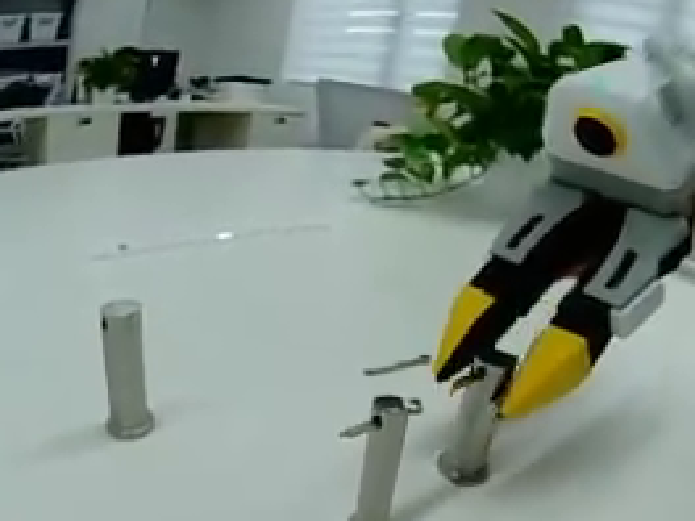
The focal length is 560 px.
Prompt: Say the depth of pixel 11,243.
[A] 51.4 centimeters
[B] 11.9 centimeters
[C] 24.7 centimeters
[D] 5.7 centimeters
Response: A

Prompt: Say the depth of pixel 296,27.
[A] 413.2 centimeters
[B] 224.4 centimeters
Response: A

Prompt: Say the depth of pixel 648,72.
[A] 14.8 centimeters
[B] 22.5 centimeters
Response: B

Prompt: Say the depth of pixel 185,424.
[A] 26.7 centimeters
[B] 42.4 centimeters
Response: A

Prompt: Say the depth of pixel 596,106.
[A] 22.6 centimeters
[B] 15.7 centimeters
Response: A

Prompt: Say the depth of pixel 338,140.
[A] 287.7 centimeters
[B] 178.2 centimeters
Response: B

